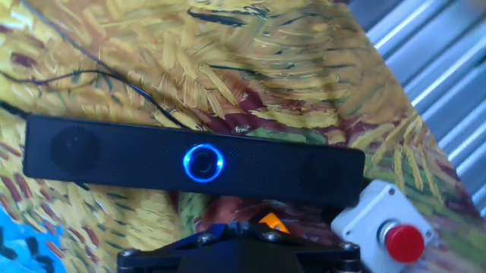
Input: Please estimate the real-world length of the speaker, taking its longest visible dimension.
Output: 32.0 cm
Input: How far from the camera would you say the speaker is?
Output: 31.6 cm
Input: Would you say the speaker is wider than 3 cm? Answer yes or no.
Output: yes
